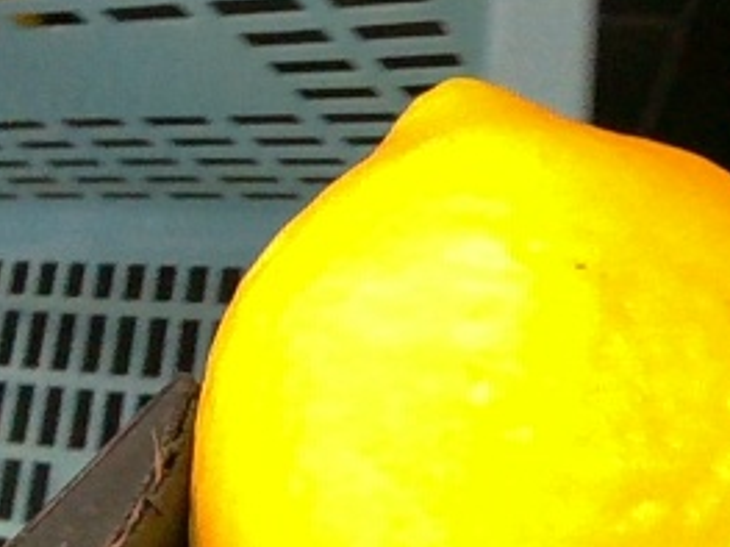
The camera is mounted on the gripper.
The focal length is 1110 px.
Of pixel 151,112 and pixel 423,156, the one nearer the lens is pixel 423,156.
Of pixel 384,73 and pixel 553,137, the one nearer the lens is pixel 553,137.
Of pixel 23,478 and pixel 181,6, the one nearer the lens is pixel 181,6.
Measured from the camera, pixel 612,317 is 7.0cm away.
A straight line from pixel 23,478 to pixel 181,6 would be 22.5cm long.
